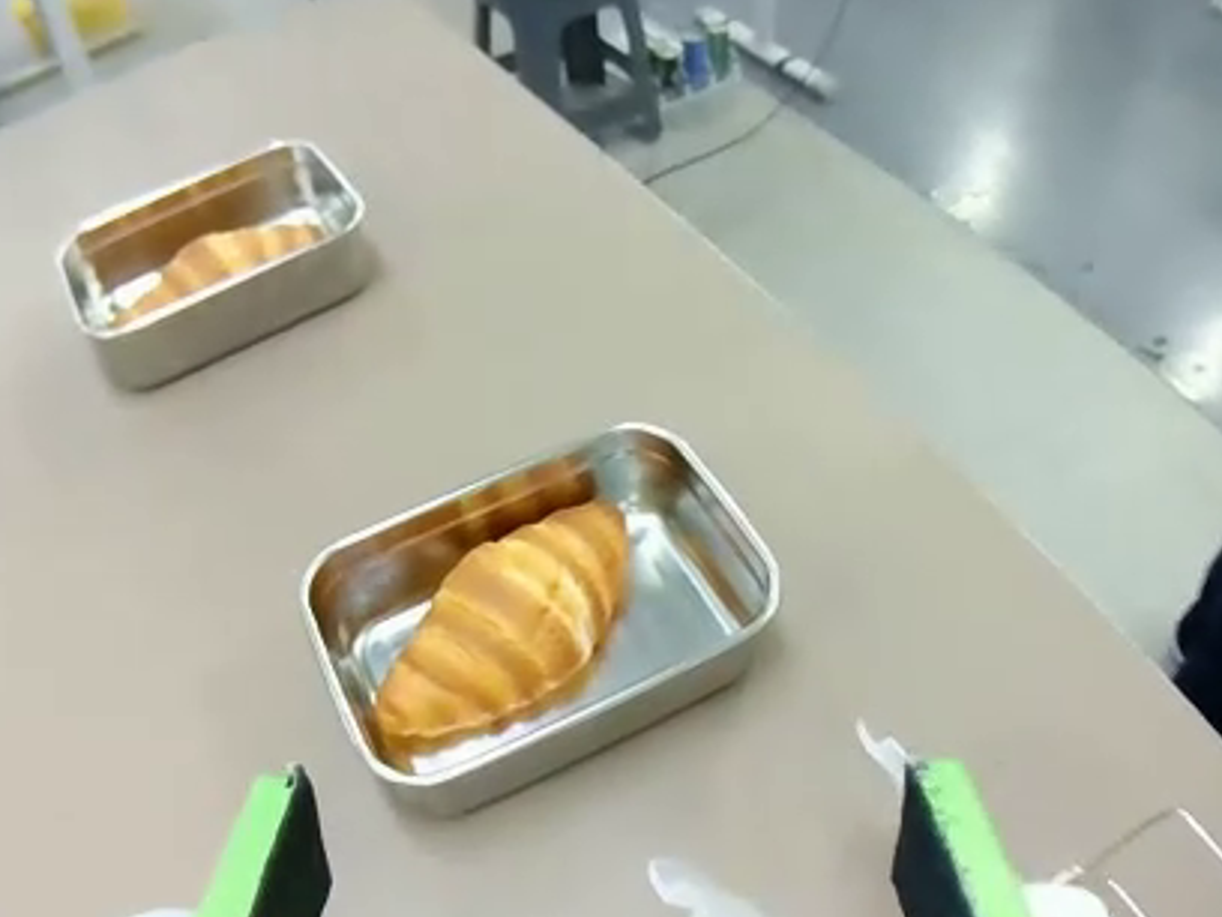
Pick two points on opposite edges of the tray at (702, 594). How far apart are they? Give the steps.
True size: about 12.9 cm
Opposite edges: (485, 479), (605, 744)
Size in pixels = sqrt((605 - 485)^2 + (744 - 479)^2) = 291 px
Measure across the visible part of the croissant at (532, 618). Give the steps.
True size: about 11.7 cm
Opposite edges: (382, 684), (624, 579)
Size in pixels = sqrt((624 - 382)^2 + (684 - 579)^2) = 264 px
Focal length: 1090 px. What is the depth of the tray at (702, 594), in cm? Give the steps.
Depth = focal length * true size / size in pixels = 1090 * 12.9 / 291 = 48.3 cm
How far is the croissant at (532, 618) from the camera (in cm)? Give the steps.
Depth = focal length * true size / size in pixels = 1090 * 11.7 / 264 = 48.3 cm
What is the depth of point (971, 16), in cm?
251.0
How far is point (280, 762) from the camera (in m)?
0.46
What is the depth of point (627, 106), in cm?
224.2
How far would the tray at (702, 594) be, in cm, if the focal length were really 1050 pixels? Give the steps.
Depth = focal length * true size / size in pixels = 1050 * 12.9 / 291 = 46.5 cm
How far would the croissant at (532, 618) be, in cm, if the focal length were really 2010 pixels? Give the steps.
Depth = focal length * true size / size in pixels = 2010 * 11.7 / 264 = 89.1 cm
